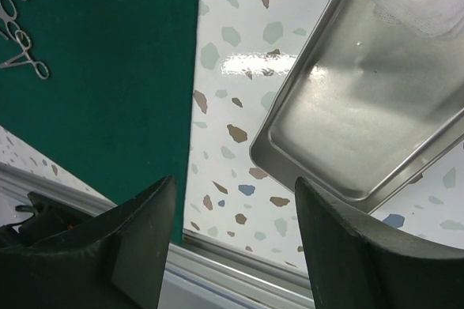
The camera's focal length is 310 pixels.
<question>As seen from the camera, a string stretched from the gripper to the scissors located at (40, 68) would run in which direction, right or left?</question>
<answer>left</answer>
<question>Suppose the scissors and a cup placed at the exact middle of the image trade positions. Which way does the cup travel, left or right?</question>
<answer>left</answer>
